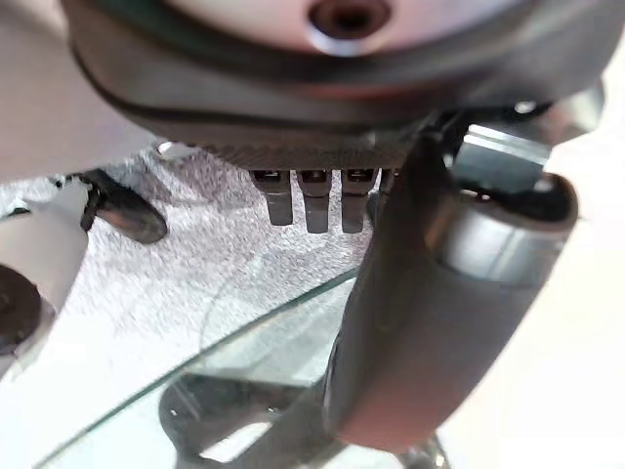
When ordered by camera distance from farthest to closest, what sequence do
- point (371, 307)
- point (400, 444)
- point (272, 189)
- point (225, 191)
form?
point (225, 191)
point (272, 189)
point (400, 444)
point (371, 307)

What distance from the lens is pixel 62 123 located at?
5.74 inches

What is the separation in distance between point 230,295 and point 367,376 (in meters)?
0.605

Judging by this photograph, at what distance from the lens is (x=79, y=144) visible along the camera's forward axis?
0.544 feet

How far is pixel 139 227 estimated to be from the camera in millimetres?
529

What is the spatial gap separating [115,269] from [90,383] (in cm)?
30.3

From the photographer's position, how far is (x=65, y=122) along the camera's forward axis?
5.74 inches

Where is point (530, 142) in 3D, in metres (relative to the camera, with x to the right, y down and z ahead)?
(0.033, -0.017, 0.048)

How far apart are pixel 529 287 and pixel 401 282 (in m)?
0.022

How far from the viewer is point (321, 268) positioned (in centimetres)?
64.8

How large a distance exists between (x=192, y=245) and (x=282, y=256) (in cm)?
17.6

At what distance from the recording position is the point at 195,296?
62.4cm

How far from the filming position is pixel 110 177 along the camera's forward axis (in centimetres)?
50.8

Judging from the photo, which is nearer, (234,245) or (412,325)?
(412,325)

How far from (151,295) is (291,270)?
0.288 metres

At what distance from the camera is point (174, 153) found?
0.508m

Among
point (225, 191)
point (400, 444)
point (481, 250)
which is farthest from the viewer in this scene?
point (225, 191)

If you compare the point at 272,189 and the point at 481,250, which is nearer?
the point at 481,250

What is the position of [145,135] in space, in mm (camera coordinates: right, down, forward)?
(-121, -74, 197)

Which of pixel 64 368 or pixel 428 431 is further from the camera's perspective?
pixel 64 368

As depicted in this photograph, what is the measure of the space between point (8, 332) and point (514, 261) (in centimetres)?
32.3

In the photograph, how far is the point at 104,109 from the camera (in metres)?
0.152

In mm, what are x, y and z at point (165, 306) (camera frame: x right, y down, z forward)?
(-338, 124, 620)
